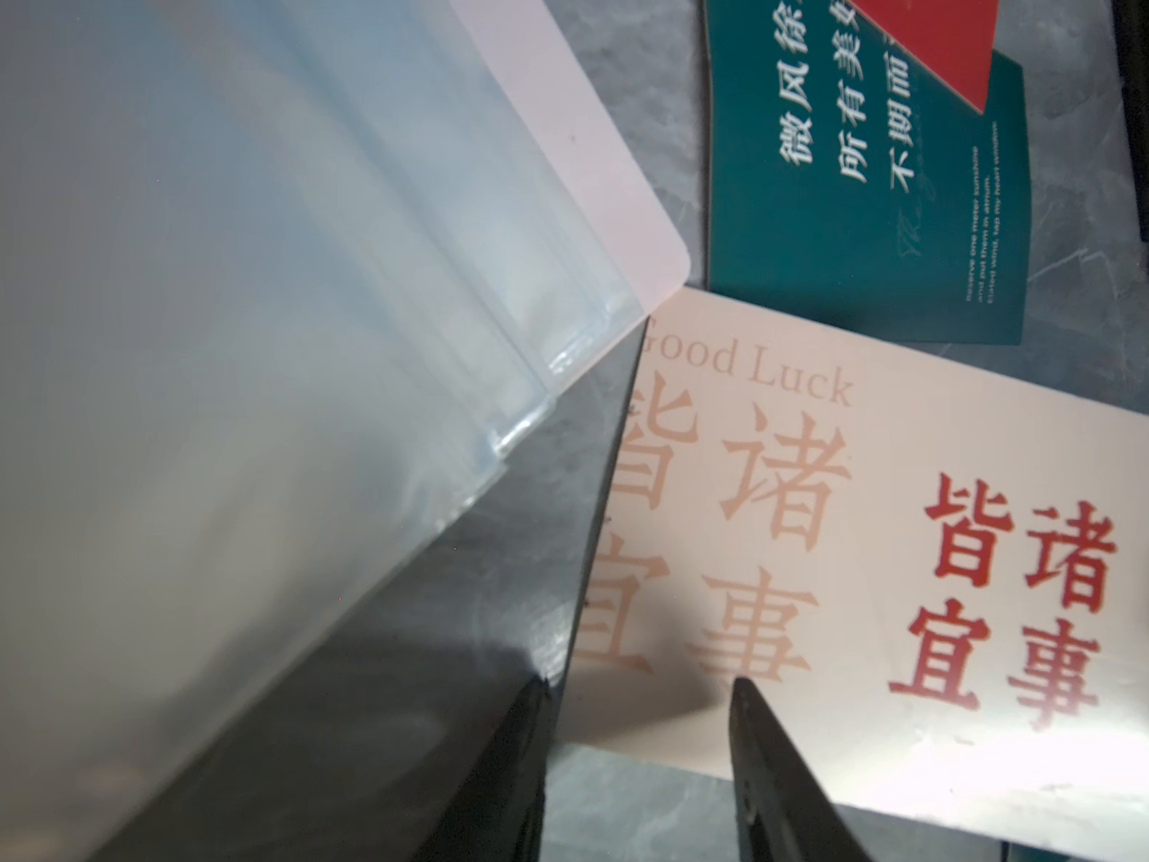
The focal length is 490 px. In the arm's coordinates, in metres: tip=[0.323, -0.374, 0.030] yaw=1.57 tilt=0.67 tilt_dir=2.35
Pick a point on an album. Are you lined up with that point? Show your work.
Album: at (617, 188)
Spot straight below the gripper: (625, 688)
Offset right in the image ~ 0.000 m
Offset up in the image ~ 0.097 m
Image right, in the arm's axes = (cos(yaw), sin(yaw)) = (cos(1.57), sin(1.57)) = (0.001, 1.000)
Image up, in the arm's axes = (-sin(yaw), cos(yaw)) = (-1.000, 0.001)
Move = offset right * image right + offset up * image up = 0.000 * (0.001, 1.000) + 0.097 * (-1.000, 0.001) = (-0.097, 0.000) m
Goal = tip + move = (0.323, -0.374) + (-0.097, 0.000) = (0.226, -0.374) m
Length of the move = sqrt((-0.097)**2 + 0.000**2) = 0.097 m
Lined up (within 0.02 m)? 0.097 >= 0.02, so no
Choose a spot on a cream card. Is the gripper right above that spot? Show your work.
Cream card: at (905, 492)
Spot straight below the gripper: (625, 688)
Offset right in the image ~ 0.059 m
Offset up in the image ~ 0.037 m
Image right, in the arm's axes = (cos(yaw), sin(yaw)) = (cos(1.57), sin(1.57)) = (0.001, 1.000)
Image up, in the arm's axes = (-sin(yaw), cos(yaw)) = (-1.000, 0.001)
Move = offset right * image right + offset up * image up = 0.059 * (0.001, 1.000) + 0.037 * (-1.000, 0.001) = (-0.037, 0.059) m
Goal = tip + move = (0.323, -0.374) + (-0.037, 0.059) = (0.286, -0.315) m
Length of the move = sqrt((-0.037)**2 + 0.059**2) = 0.070 m
Lined up (within 0.02 m)? 0.070 >= 0.02, so no
